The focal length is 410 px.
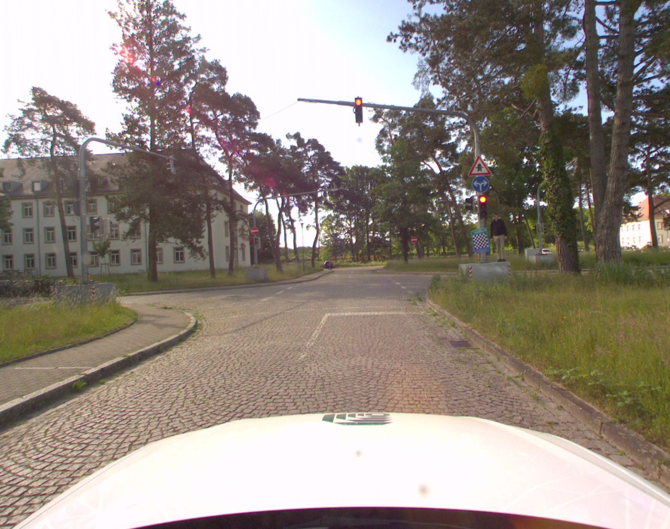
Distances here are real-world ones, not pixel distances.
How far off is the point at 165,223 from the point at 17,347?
21.0 meters

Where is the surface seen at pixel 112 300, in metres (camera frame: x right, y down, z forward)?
(-6.76, 1.09, 12.89)

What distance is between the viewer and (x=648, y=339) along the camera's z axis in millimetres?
4188

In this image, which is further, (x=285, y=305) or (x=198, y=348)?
(x=285, y=305)

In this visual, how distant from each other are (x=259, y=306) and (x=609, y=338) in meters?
12.3

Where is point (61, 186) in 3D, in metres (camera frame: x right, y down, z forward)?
(-31.23, -8.86, 48.39)

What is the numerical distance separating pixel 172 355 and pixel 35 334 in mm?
2801

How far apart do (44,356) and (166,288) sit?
21096 mm

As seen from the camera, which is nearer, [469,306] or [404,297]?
[469,306]

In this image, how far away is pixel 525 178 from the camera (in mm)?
39903

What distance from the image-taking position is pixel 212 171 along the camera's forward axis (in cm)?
3039

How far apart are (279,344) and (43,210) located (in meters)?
63.6

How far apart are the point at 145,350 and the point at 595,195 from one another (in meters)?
14.9

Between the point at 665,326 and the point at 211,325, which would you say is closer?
the point at 665,326

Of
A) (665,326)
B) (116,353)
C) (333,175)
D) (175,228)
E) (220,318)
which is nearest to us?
(665,326)

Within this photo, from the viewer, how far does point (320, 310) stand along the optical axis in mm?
12429

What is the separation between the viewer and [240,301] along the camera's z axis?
58.0 ft

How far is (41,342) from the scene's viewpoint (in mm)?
8131

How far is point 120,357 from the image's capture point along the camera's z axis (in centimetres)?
711

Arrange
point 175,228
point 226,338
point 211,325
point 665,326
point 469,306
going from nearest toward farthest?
point 665,326
point 226,338
point 469,306
point 211,325
point 175,228

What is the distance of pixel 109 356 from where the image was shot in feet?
23.4

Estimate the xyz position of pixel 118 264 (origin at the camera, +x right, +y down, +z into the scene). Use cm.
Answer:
(-2902, -6, 5686)

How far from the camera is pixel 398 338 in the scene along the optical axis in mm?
7738
